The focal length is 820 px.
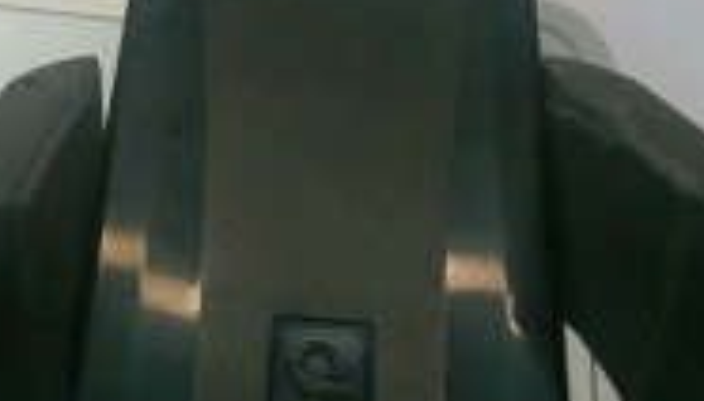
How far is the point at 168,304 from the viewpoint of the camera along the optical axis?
0.259 ft

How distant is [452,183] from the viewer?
0.087 metres

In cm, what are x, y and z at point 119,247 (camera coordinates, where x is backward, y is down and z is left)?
(-8.2, 0.5, 2.4)

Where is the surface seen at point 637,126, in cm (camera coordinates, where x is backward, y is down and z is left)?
(-8.4, -0.7, -2.8)

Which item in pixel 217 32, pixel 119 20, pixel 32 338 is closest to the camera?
pixel 32 338

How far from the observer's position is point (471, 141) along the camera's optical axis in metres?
0.090

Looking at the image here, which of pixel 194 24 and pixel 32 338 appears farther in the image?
pixel 194 24

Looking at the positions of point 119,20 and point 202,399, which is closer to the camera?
point 202,399

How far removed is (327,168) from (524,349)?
2.6cm

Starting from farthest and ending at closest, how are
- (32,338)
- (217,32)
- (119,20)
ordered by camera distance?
(119,20) → (217,32) → (32,338)

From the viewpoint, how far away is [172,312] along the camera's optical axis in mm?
79

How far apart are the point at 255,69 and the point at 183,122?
10 millimetres

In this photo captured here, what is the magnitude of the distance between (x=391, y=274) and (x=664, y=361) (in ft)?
0.084

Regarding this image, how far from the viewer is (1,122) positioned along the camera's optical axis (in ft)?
0.262

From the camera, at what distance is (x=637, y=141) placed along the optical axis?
0.081 metres

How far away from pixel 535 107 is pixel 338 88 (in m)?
0.022

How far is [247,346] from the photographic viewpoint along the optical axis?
78 millimetres

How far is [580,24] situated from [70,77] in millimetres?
123

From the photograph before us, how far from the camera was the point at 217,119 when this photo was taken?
0.087 meters

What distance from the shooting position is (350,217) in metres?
0.084

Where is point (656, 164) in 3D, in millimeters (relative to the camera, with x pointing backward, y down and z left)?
(-78, -3, -27)

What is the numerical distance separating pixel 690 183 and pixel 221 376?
4.5 centimetres

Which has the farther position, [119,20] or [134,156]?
[119,20]
